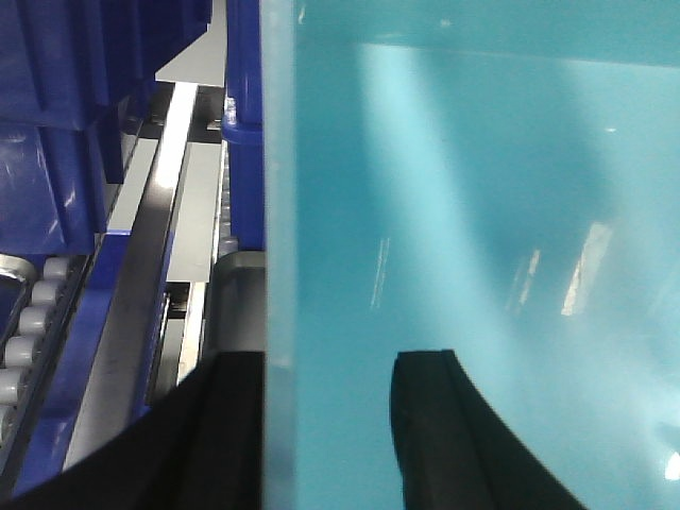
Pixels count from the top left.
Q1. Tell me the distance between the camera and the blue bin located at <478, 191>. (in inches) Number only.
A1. 8.5

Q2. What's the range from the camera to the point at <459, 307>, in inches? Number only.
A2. 8.6

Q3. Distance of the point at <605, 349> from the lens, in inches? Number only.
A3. 8.3

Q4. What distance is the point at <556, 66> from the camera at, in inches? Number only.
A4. 8.7

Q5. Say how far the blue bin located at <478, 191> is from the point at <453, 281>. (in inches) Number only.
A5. 1.5

